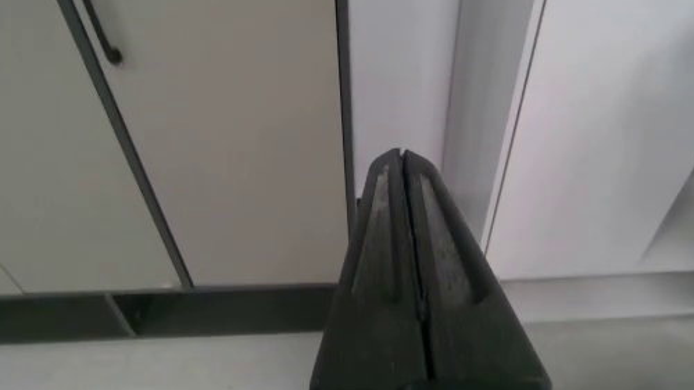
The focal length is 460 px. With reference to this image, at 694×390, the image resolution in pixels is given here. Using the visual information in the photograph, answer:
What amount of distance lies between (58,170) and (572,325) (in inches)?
30.05

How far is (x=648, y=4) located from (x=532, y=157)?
182 mm

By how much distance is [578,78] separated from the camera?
0.43 m

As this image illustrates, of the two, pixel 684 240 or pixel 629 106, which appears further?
pixel 684 240

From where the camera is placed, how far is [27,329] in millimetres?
764

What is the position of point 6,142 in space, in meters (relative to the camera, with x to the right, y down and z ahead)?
(-0.361, -0.056, 0.492)

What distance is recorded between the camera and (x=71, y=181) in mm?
527

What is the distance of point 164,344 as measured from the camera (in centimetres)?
74.5

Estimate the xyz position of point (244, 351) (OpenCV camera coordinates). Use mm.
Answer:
(-160, 249, 729)

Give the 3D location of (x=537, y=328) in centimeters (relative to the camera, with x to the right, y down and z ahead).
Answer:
(31.3, 21.8, 72.9)

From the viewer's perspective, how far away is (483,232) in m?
0.59

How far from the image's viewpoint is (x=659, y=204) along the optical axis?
21.70 inches

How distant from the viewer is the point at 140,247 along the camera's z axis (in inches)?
23.74

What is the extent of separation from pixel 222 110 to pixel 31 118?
0.20 m

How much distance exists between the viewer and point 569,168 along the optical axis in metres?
0.51

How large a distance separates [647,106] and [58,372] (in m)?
0.89

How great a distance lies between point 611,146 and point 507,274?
23.7cm

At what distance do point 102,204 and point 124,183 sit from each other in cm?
4.8

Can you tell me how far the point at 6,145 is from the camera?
1.624ft

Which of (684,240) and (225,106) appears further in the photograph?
(684,240)

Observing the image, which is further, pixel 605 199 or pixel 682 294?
pixel 682 294
